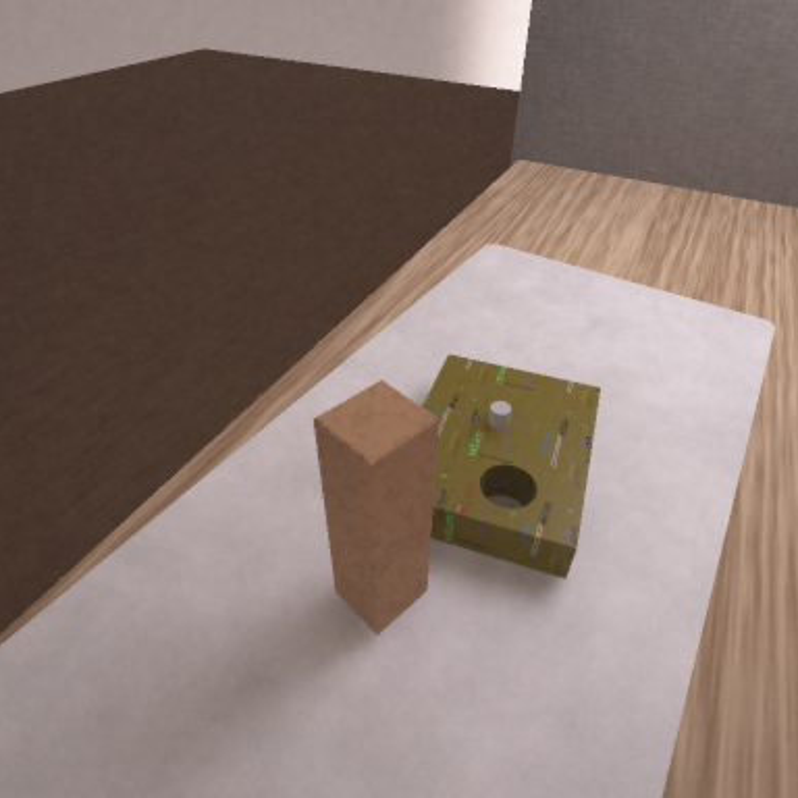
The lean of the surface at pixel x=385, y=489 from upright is 0°.
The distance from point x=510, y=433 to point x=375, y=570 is 0.136 m.
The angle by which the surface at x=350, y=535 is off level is 90°.
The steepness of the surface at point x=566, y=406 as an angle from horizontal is 0°.
